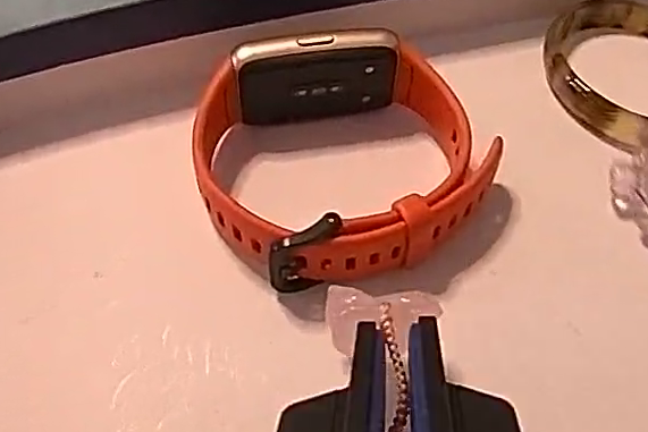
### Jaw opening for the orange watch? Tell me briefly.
Maybe 6.6 centimetres.

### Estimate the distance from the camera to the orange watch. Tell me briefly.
About 17.2 centimetres from the camera.

